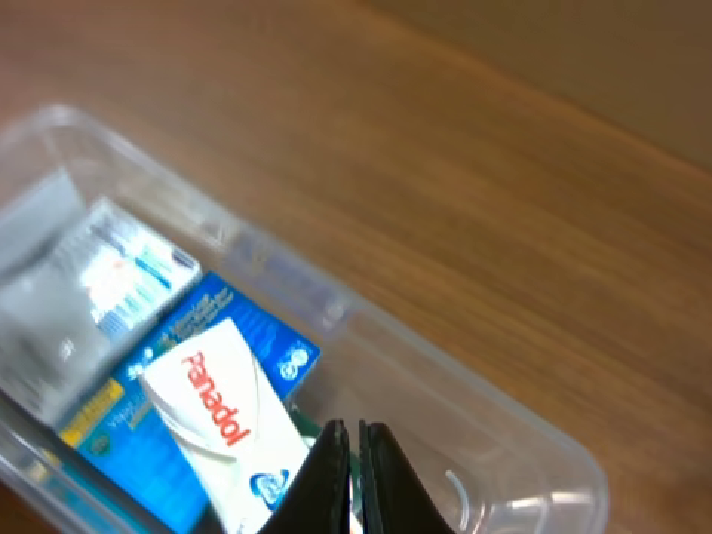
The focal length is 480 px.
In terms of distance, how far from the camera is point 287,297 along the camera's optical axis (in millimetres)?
323

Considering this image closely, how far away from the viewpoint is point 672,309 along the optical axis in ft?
1.19

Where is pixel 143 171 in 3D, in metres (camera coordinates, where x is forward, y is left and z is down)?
(0.353, 0.155, -0.070)

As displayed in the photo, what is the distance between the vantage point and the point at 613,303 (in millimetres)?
356

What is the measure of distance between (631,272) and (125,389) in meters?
0.36

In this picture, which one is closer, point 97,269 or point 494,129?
point 97,269

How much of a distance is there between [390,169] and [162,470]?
0.876 feet

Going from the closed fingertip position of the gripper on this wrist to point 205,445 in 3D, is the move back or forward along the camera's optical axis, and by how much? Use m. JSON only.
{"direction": "forward", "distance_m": 0.119}

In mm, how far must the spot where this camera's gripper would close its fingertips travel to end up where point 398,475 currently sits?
27

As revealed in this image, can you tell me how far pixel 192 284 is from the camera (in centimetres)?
27.3

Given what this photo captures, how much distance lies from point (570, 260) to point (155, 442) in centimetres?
31.1

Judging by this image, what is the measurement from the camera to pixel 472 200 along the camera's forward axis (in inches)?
15.20

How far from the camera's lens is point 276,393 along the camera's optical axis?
0.23 m

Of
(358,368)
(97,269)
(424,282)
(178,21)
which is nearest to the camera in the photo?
(97,269)

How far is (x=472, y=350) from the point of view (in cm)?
32.2

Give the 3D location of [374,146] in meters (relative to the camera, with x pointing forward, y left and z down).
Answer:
(0.400, -0.016, -0.101)

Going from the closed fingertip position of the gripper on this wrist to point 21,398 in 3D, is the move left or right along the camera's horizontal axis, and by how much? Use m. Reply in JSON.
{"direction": "left", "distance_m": 0.161}

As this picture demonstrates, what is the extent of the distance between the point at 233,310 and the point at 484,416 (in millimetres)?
167

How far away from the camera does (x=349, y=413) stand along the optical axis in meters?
0.29

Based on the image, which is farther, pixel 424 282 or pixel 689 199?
pixel 689 199

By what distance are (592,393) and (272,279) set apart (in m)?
0.23

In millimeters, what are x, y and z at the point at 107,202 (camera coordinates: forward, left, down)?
(286, 147, -38)

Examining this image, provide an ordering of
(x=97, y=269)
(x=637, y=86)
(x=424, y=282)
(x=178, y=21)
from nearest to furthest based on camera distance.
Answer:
(x=97, y=269), (x=424, y=282), (x=637, y=86), (x=178, y=21)

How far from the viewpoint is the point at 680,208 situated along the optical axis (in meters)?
0.42

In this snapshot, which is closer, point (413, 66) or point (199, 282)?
point (199, 282)

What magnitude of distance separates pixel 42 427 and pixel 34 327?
51 mm

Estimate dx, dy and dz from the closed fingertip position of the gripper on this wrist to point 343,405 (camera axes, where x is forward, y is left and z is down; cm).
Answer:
(19.6, 0.9, 4.9)
